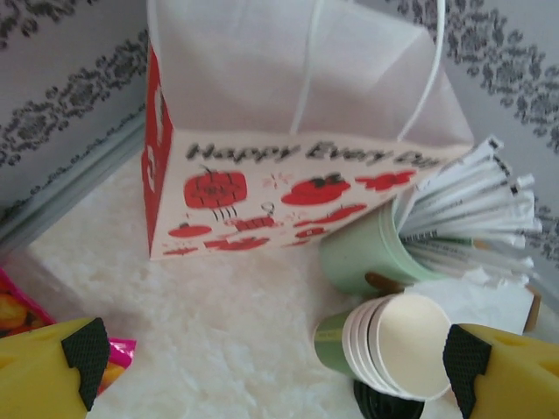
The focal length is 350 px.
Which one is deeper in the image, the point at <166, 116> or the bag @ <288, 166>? bag @ <288, 166>
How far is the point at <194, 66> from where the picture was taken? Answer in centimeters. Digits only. 18.5
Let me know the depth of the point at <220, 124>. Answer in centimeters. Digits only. 17.4
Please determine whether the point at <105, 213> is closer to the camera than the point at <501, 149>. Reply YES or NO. YES
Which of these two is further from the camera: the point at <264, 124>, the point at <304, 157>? point at <304, 157>
